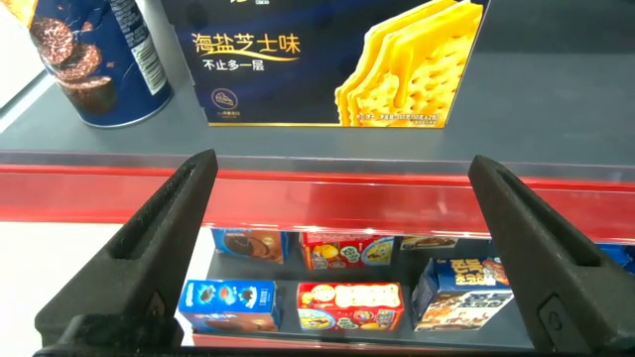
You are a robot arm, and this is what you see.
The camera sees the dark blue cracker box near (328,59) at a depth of 0.177 meters.
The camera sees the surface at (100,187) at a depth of 0.199 meters.
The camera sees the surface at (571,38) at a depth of 0.287 meters.
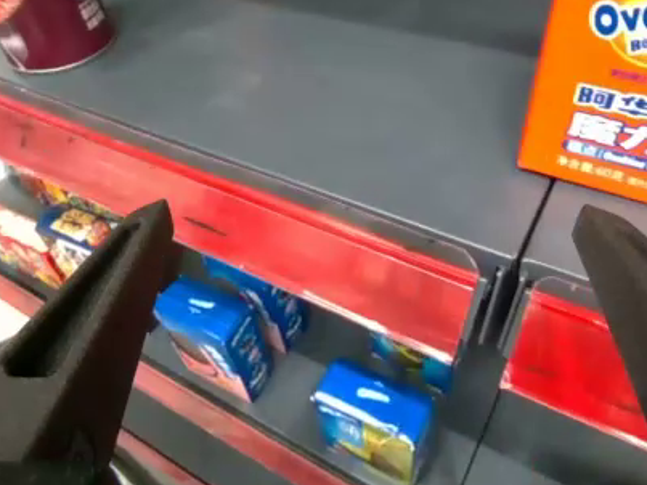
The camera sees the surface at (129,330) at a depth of 0.097 meters.
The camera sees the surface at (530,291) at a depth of 0.175 meters.
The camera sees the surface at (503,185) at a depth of 0.211 meters.
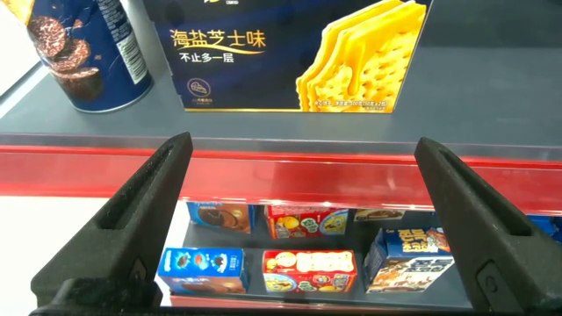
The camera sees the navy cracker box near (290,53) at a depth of 0.178 meters.
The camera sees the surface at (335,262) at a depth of 0.462 meters.
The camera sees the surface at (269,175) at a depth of 0.198 meters.
